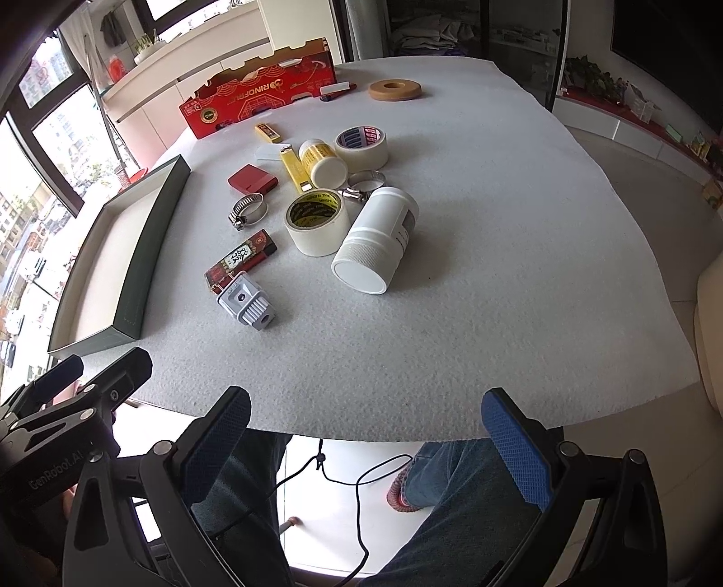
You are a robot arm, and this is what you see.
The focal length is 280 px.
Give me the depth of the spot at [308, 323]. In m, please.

0.188 m

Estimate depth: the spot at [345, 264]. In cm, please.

16.8 cm

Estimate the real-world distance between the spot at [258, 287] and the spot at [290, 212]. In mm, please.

63 mm

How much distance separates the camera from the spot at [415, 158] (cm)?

25.6 cm

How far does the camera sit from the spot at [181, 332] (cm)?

20.2 cm

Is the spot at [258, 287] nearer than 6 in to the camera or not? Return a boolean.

false

